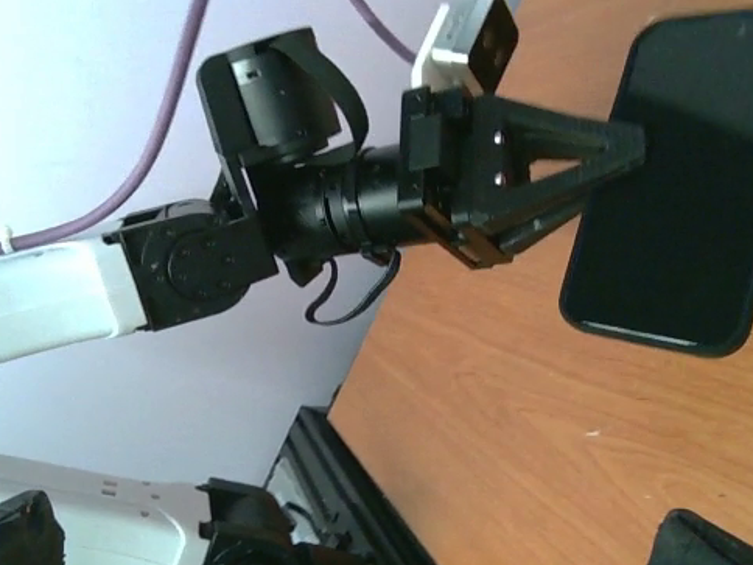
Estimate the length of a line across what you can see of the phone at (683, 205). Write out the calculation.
Real span ~ 15.1 cm
Opposite edges: (647, 342), (736, 11)
Apparent span = sqrt((736 - 647)**2 + (342 - 11)**2) = 343 px
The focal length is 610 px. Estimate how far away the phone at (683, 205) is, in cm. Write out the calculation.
Depth = focal length * real span / apparent span = 610 * 15.1 / 343 = 26.9 cm
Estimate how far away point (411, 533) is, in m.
0.466
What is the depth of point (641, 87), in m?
0.279
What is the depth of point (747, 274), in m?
0.245
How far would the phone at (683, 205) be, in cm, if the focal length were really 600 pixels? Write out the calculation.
Depth = focal length * real span / apparent span = 600 * 15.1 / 343 = 26.4 cm
